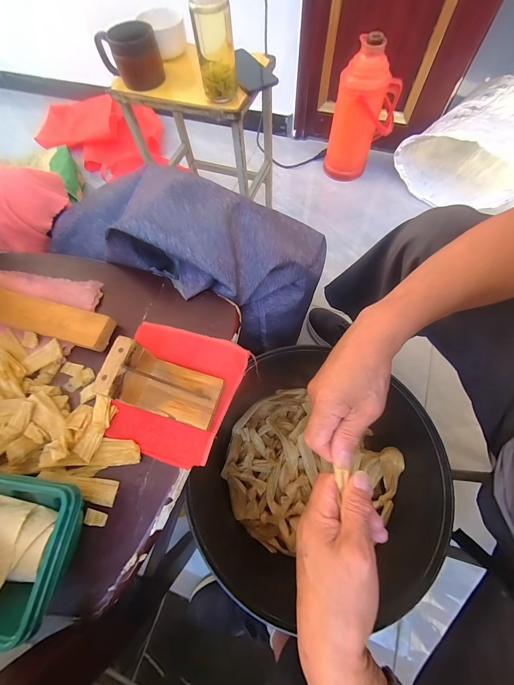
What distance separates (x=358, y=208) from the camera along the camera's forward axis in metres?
1.029

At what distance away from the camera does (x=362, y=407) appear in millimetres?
250

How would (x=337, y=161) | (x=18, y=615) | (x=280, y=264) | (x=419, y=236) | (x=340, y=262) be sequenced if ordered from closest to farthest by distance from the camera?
(x=18, y=615)
(x=419, y=236)
(x=280, y=264)
(x=340, y=262)
(x=337, y=161)

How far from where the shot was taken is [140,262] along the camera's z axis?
0.403 meters

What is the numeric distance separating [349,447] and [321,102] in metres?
1.302

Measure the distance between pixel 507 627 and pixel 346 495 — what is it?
0.751 feet

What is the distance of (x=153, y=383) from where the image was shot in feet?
1.067

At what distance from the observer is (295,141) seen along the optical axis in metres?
1.176

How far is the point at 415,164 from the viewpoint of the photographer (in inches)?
41.32

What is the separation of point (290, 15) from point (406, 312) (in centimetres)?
105.6

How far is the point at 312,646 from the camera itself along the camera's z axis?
18.8cm

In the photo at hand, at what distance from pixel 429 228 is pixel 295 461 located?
0.414 m

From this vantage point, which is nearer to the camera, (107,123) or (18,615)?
(18,615)

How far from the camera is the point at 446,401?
2.446ft

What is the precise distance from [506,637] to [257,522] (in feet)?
1.058

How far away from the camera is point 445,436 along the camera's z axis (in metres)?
0.702

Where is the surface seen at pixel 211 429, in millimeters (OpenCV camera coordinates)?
(-53, 101, 319)

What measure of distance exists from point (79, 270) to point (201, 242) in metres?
0.210

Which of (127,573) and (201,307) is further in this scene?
(201,307)

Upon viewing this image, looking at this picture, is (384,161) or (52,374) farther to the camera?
(384,161)

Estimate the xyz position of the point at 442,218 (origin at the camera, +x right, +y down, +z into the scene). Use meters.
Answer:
(0.230, -0.153, 0.338)

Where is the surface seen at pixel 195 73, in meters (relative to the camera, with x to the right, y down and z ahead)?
(-0.152, -0.662, 0.672)

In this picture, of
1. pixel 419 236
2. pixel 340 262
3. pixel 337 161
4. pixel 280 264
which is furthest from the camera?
pixel 337 161
